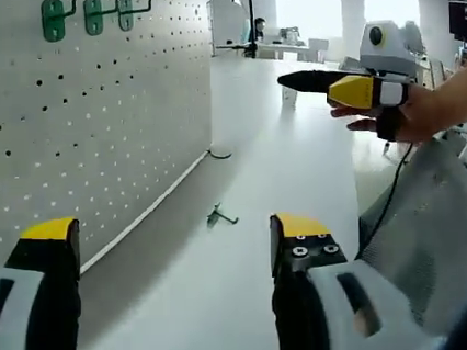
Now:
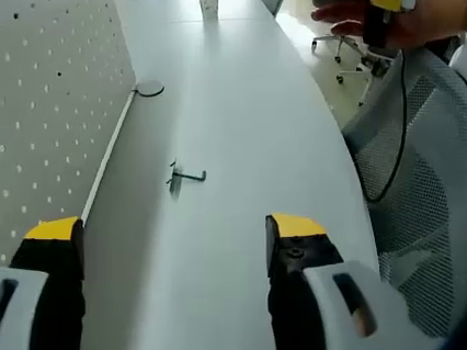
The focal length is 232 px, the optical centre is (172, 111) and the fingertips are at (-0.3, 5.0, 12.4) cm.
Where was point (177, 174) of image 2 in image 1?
[217, 213]
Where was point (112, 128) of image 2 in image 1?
[178, 175]
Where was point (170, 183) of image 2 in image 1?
[209, 218]
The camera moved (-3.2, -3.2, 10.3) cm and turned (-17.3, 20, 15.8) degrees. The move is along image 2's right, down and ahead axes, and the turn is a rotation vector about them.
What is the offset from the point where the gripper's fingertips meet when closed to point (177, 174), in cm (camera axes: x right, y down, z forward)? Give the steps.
In image 1: (217, 213)
Lens distortion: too large to triangulate
Estimated depth ≈ 28.0 cm
Right of the camera ≈ 0.6 cm
Down from the camera ≈ 7.8 cm
Offset = (right, down, depth) − fingertips = (0.6, 7.8, 28.0) − (-0.3, 5.0, 12.4) = (0.9, 2.8, 15.6) cm
Between the fingers? no
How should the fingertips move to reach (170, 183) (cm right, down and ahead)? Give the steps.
In image 1: (209, 218)
Lens distortion: too large to triangulate
Estimated depth ≈ 27.2 cm
Right of the camera ≈ -0.2 cm
Down from the camera ≈ 8.8 cm
Offset = (right, down, depth) − fingertips = (-0.2, 8.8, 27.2) − (-0.3, 5.0, 12.4) = (0.1, 3.8, 14.8) cm
Between the fingers? no
